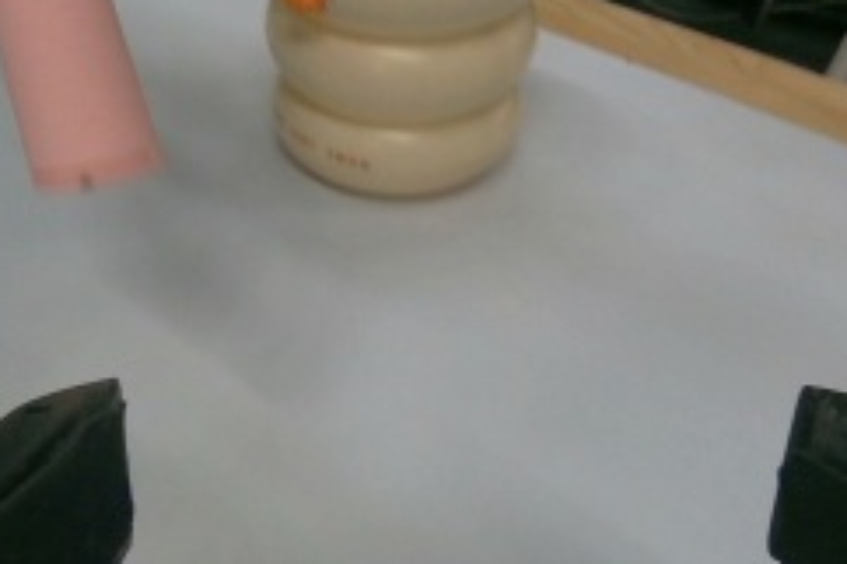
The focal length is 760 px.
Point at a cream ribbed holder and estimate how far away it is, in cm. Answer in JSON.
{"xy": [397, 36], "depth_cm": 24.8}
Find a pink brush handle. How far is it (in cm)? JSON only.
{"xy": [57, 29], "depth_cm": 15.5}
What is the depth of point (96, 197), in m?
0.298
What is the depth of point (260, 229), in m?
0.288
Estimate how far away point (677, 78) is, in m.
0.402
